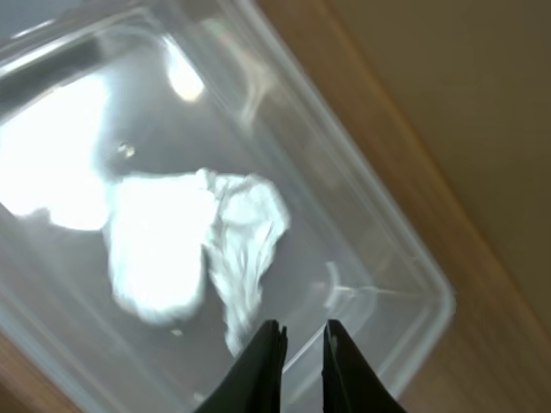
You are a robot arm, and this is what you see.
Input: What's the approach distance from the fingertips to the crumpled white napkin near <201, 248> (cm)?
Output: 16.3 cm.
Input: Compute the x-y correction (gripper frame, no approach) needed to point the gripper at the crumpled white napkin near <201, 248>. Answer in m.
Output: Left by 0.076 m; down by 0.076 m.
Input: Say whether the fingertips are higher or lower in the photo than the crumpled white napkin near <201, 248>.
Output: Lower.
